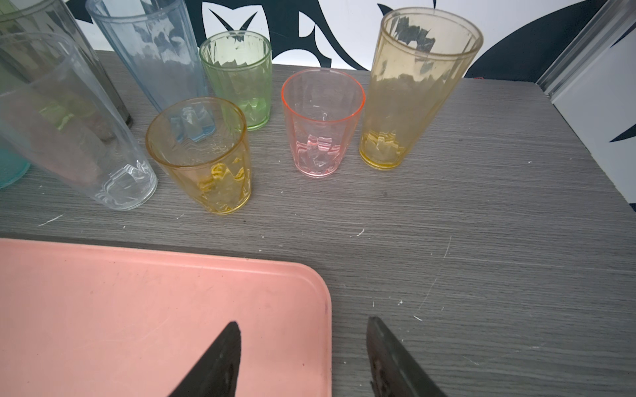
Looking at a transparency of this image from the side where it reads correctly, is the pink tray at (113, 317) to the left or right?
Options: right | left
left
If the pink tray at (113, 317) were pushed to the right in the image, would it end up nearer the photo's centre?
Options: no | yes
yes
